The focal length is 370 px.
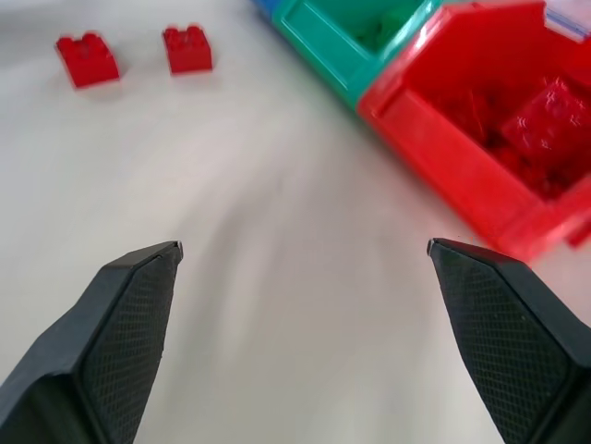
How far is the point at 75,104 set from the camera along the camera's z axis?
0.815ft

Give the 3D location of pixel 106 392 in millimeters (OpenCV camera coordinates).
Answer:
(-31, 29, 61)

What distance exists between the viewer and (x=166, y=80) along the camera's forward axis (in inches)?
10.72

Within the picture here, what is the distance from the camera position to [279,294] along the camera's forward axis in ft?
0.543

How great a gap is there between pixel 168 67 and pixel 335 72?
134 mm

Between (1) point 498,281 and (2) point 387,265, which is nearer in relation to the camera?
(1) point 498,281

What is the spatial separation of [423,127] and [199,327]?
15.4cm

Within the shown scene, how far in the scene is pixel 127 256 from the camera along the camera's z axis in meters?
0.083

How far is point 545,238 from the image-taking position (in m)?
0.157

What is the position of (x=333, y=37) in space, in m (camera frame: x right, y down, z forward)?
(0.029, -0.123, 0.244)

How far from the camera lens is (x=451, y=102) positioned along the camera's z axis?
0.736 ft

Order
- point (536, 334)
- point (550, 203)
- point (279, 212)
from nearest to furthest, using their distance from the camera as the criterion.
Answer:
point (536, 334)
point (550, 203)
point (279, 212)

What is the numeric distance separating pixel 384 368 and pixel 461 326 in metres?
0.067

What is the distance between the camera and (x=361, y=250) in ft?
0.601

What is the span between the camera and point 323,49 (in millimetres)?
249

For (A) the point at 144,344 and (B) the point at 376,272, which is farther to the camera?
(B) the point at 376,272

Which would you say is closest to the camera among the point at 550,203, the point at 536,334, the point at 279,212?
the point at 536,334

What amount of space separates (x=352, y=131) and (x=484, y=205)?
9.8cm

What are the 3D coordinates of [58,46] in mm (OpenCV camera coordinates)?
(-156, -117, 244)

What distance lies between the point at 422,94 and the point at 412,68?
0.79 inches

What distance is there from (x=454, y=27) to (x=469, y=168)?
0.252 ft

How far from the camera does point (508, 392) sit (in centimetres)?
6.8

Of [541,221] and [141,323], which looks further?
[541,221]
